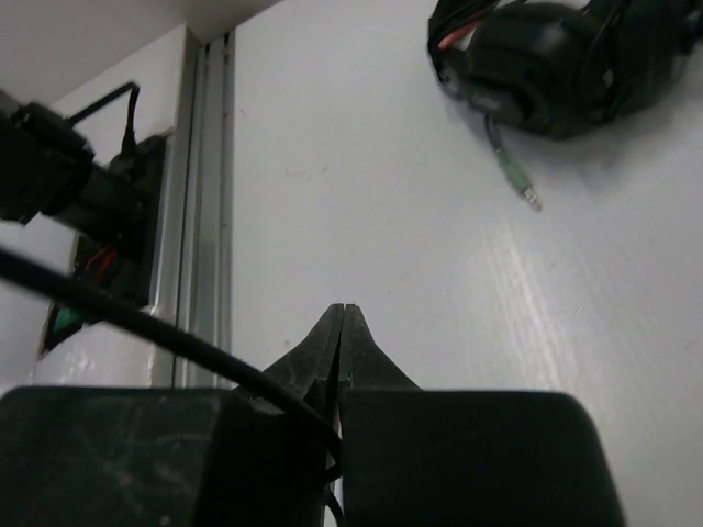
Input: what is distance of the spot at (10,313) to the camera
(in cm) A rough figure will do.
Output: 43 cm.
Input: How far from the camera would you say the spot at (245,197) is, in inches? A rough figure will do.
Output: 14 in.
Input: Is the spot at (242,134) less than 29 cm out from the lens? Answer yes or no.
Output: No.
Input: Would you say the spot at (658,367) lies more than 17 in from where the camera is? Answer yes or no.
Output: No.
